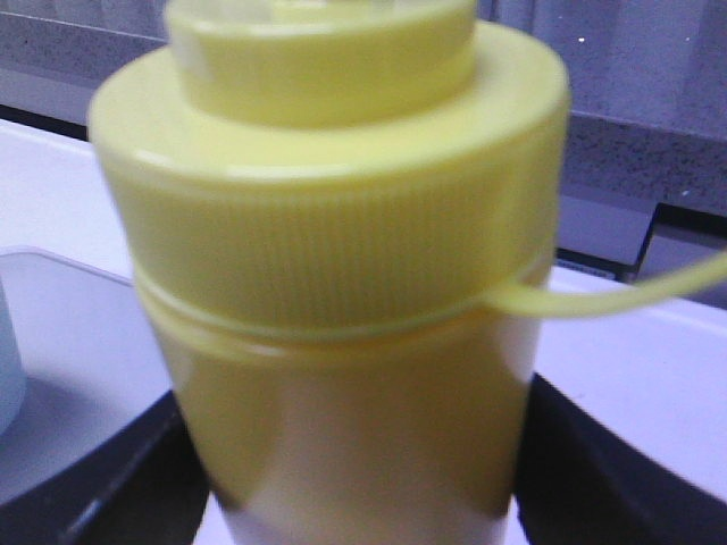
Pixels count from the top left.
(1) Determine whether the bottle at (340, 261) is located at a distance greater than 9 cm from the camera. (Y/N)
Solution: N
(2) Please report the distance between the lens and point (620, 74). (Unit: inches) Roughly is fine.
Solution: roughly 14 in
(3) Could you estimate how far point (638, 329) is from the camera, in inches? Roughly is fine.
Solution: roughly 12 in
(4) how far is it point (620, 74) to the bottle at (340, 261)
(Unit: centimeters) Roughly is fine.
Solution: roughly 36 cm
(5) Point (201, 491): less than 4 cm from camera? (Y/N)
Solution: N
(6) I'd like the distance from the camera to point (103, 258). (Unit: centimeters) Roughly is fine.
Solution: roughly 34 cm
